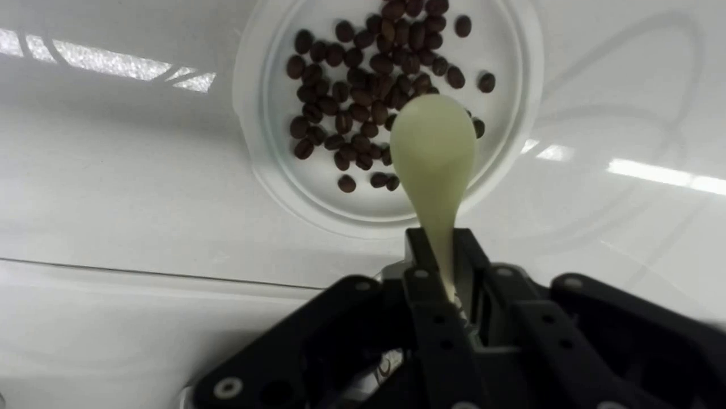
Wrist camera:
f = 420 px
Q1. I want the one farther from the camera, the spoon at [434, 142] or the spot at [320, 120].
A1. The spot at [320, 120] sits farther back.

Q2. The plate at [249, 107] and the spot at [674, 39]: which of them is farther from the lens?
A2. The spot at [674, 39] is further.

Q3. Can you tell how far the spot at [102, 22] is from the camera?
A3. That's 6.6 inches.

